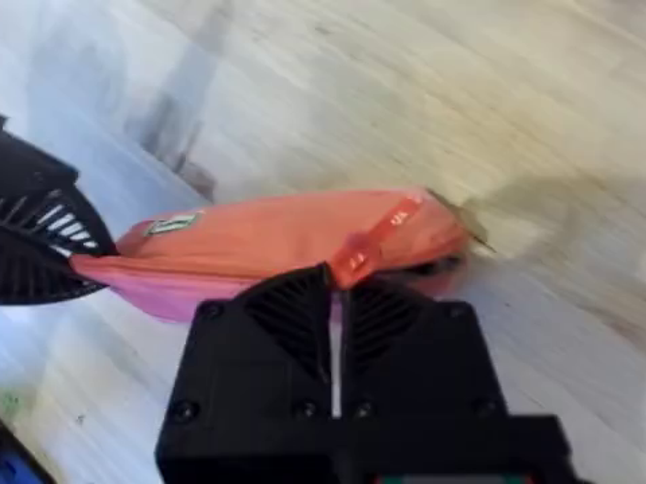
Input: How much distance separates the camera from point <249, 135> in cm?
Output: roughly 35.6 cm
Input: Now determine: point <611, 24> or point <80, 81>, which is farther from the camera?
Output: point <80, 81>
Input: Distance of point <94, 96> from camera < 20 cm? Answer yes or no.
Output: no
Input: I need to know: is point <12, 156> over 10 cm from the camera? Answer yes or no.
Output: yes
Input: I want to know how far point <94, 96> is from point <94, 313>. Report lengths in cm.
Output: roughly 17.9 cm
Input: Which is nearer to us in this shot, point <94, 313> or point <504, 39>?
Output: point <504, 39>
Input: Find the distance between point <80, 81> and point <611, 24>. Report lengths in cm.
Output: roughly 38.8 cm
